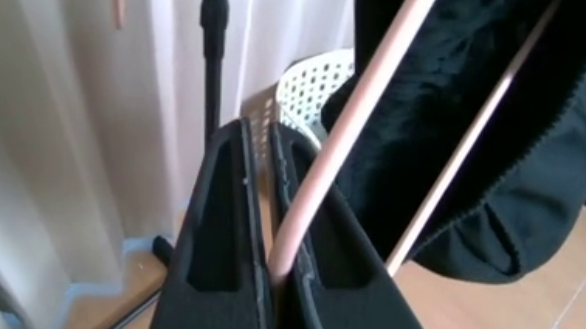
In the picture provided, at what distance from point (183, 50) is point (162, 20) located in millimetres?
118

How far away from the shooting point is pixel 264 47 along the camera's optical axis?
1125mm

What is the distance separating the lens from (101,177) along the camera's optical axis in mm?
1016

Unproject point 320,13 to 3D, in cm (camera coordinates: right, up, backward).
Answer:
(5.9, 35.0, -119.2)

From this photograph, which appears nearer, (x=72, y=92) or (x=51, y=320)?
(x=72, y=92)

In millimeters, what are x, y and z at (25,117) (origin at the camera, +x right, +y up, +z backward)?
(-439, 78, -782)

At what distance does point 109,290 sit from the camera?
123.6 centimetres

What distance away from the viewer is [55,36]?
0.748 m

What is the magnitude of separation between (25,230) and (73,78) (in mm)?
337

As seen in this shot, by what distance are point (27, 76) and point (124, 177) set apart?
412 mm

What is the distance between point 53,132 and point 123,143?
210 mm

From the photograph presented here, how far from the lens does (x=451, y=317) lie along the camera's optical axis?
4.224 ft

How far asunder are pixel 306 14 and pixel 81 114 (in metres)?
0.555

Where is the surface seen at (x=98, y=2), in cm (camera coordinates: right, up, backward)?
(-30.9, 25.8, -77.0)

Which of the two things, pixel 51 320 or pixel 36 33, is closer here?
pixel 36 33

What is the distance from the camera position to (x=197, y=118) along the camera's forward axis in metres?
1.159

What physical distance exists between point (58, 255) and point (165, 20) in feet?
1.941

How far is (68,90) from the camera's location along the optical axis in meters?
0.815

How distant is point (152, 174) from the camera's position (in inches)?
43.99

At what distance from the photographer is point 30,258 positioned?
3.231 ft
